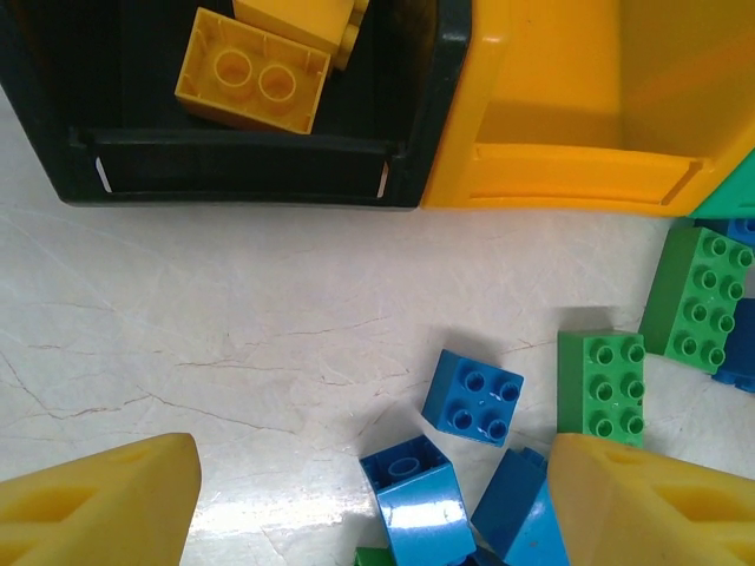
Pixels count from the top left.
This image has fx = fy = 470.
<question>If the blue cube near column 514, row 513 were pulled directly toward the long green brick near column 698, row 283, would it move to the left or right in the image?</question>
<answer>Right.</answer>
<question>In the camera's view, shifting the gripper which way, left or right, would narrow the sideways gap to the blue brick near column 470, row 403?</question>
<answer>Right.</answer>
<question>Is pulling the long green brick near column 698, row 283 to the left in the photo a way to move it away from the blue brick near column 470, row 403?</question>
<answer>No.</answer>
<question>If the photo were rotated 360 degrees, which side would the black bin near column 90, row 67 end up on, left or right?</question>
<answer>Left.</answer>
